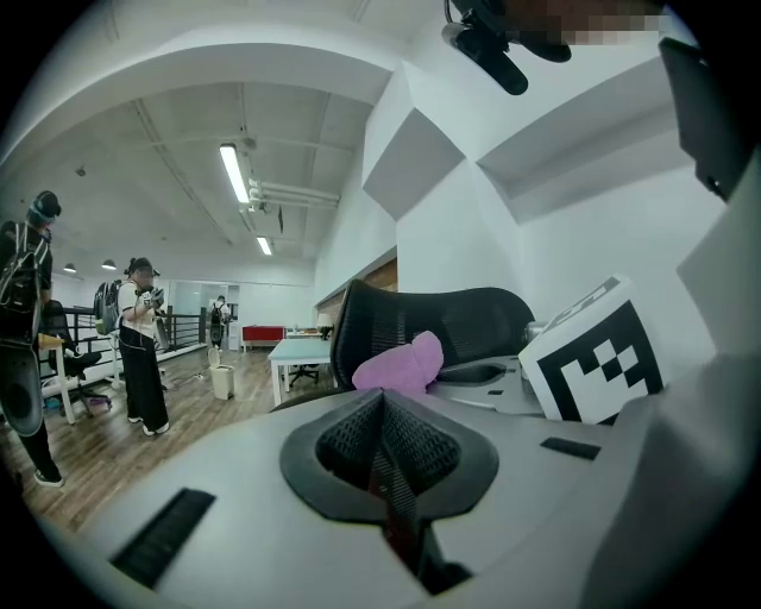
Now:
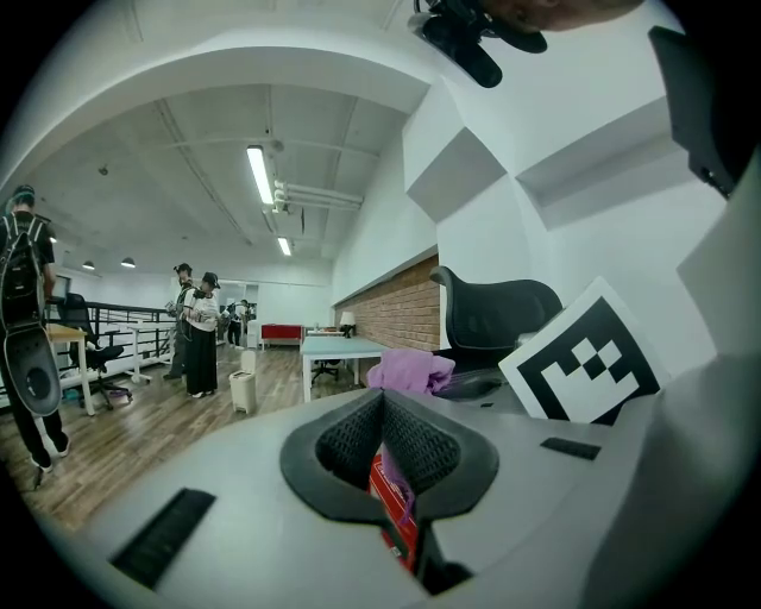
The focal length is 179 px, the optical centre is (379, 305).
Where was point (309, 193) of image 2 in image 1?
[286, 191]
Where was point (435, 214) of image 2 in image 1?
[394, 210]
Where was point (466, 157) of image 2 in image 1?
[420, 143]
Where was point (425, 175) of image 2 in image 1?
[379, 167]
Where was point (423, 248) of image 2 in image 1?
[388, 247]
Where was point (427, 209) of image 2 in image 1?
[385, 205]
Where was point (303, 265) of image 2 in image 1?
[285, 265]
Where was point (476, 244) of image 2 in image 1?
[433, 242]
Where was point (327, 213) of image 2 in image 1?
[306, 211]
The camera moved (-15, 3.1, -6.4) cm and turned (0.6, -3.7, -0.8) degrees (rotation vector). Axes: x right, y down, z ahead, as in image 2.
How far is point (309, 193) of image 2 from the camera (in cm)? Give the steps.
Same point in image 1: (286, 191)
Lens distortion: too large to triangulate
Depth ≈ 239.1 cm
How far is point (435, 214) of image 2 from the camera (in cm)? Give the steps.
Same point in image 1: (394, 210)
Lens distortion: too large to triangulate
Depth ≈ 80.0 cm
